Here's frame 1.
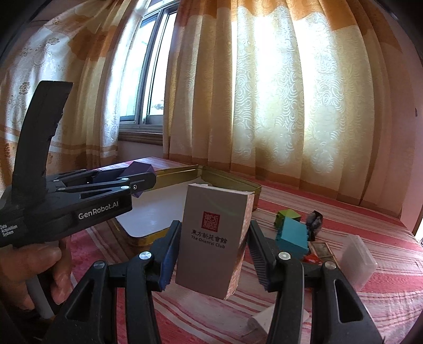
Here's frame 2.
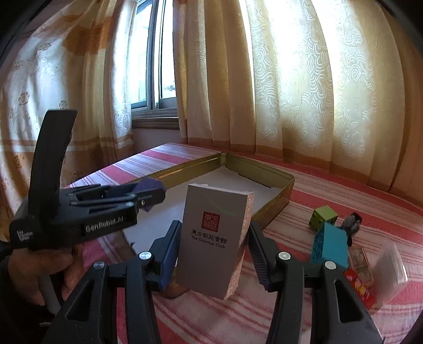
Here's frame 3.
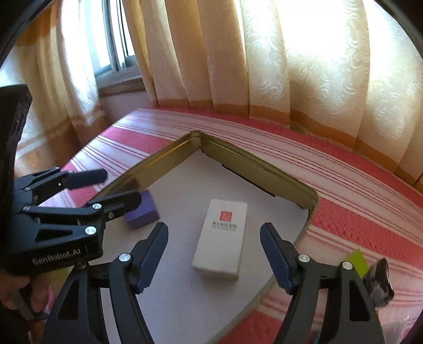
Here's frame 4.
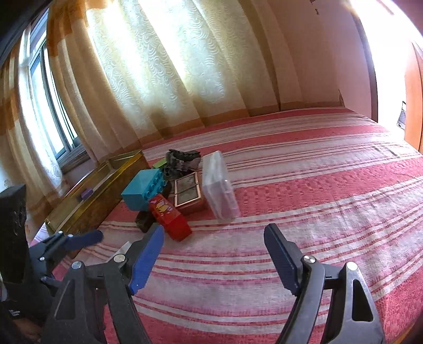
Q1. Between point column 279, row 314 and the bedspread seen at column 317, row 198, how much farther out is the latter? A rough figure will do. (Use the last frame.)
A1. 8 cm

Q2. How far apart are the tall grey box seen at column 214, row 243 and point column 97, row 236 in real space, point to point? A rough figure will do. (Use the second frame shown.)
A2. 9 cm

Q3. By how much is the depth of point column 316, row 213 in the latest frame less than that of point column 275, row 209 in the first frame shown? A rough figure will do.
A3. 21 cm

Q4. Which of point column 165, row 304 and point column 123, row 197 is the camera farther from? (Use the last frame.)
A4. point column 123, row 197

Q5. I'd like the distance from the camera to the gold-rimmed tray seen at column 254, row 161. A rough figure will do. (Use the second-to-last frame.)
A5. 19 cm

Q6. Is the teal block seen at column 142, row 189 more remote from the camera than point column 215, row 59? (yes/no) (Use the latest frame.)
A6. no

